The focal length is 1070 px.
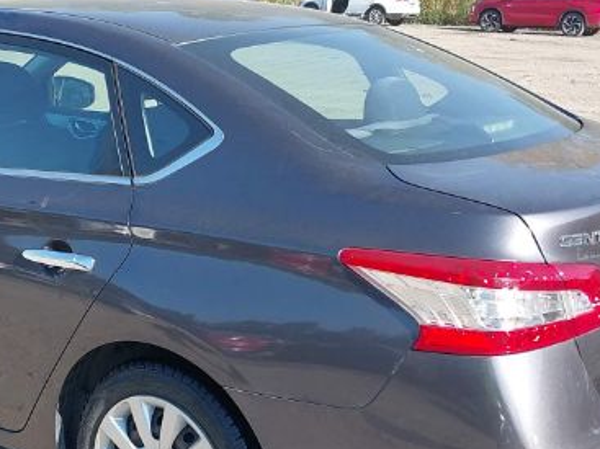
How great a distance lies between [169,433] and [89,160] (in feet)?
2.88

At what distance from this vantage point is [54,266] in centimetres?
321

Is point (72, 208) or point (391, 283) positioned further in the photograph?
point (72, 208)

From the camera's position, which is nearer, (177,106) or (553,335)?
(553,335)

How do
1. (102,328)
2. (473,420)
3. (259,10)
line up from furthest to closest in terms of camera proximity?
(259,10) > (102,328) > (473,420)

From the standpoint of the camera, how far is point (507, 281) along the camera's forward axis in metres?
2.60

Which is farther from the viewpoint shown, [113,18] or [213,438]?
[113,18]

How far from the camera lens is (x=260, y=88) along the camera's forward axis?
3.16 meters

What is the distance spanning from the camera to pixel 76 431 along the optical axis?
3.38 m

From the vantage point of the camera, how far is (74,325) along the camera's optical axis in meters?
3.18

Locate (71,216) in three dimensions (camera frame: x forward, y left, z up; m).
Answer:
(3.19, 0.69, 0.03)

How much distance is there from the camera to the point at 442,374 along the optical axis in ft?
8.54

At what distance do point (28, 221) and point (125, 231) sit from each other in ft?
1.30

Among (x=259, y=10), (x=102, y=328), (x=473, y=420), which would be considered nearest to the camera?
(x=473, y=420)

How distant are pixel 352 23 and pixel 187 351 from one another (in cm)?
174

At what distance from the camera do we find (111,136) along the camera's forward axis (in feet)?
10.7

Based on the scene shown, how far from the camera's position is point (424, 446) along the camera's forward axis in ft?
8.72

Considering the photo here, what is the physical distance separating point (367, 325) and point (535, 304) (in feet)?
1.30

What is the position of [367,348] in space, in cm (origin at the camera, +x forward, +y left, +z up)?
(267, -16, -31)

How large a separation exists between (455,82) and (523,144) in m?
0.61

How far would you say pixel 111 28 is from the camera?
3470mm

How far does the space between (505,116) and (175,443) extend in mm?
1517

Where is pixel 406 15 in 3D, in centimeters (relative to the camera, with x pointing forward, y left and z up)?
(3886, -362, 727)
